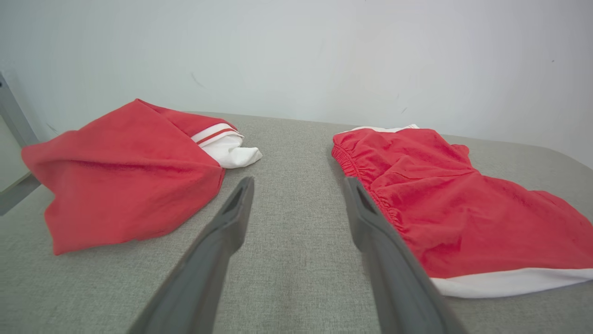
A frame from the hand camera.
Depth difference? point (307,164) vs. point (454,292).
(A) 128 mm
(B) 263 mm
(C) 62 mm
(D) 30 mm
(A)

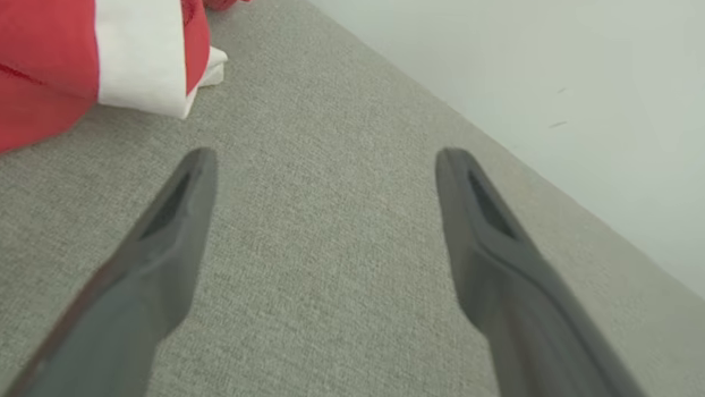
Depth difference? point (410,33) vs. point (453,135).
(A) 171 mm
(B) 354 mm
(A)

